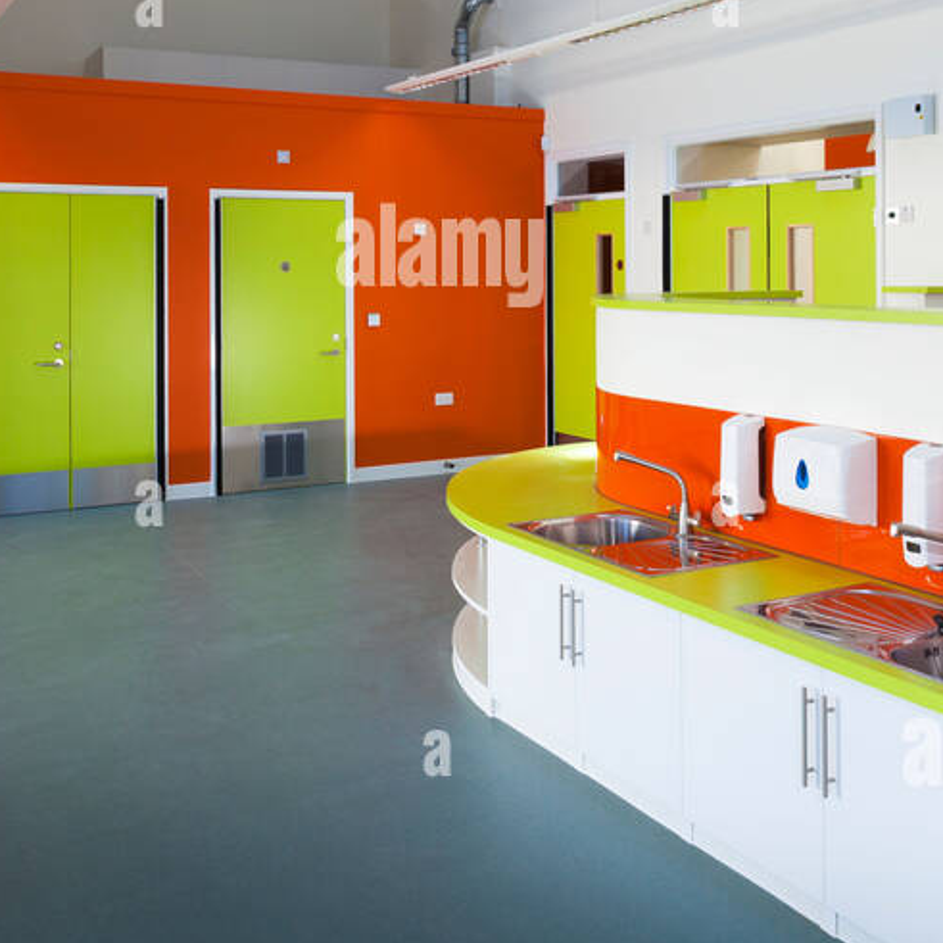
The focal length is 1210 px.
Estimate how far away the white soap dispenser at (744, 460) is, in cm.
384.0
